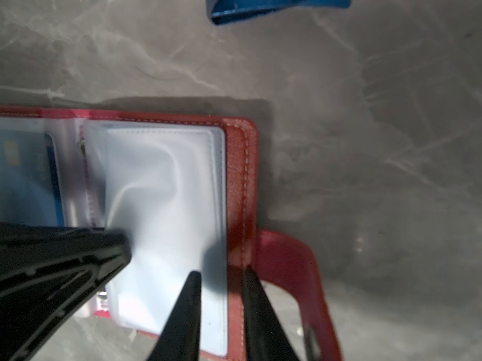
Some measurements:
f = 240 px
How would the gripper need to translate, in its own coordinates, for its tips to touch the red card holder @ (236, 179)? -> right: 0.8 centimeters, up: 3.6 centimeters, forward: 1.6 centimeters
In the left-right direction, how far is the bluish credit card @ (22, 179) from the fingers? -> left: 9.6 centimeters
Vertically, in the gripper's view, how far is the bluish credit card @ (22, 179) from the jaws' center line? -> up: 2.0 centimeters
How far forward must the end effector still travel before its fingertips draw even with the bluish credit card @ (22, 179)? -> 3.9 centimeters
